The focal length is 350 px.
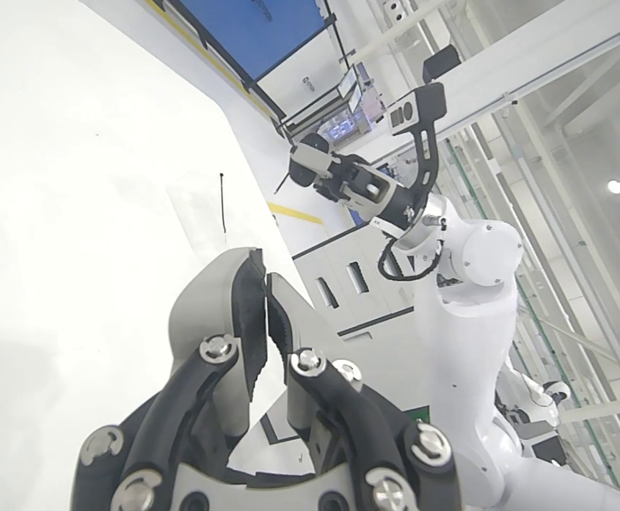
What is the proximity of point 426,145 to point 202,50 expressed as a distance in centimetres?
264.0

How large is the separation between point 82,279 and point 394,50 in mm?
5271

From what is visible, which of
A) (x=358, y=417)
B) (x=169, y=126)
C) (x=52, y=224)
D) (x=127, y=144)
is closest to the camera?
(x=358, y=417)

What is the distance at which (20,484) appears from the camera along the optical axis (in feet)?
0.504

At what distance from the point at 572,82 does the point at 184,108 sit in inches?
202.62

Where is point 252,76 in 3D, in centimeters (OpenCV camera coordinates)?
(-51.2, -155.4, 290.8)

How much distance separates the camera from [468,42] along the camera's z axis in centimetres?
447.5

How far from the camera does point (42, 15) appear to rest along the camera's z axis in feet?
1.085

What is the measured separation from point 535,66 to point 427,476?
4258mm

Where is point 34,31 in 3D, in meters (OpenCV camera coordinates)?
(-0.282, -0.230, 0.311)

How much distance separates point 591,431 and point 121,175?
630.3 centimetres

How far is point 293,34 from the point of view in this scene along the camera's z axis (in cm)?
271.7

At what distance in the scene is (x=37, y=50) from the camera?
1.002ft

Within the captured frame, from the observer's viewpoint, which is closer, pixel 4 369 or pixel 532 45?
pixel 4 369

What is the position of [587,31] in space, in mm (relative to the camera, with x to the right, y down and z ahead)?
(2330, -1904, 3195)

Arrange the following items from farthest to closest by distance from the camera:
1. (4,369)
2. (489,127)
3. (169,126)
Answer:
(489,127), (169,126), (4,369)

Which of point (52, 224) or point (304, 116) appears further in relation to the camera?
point (304, 116)

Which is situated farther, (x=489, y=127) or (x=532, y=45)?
(x=489, y=127)

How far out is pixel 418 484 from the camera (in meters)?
0.065

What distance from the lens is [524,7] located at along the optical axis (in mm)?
4043

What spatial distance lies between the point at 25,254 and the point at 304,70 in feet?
11.085

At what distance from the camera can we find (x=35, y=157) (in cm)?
25.4

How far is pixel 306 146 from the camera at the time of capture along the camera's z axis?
37.6 centimetres
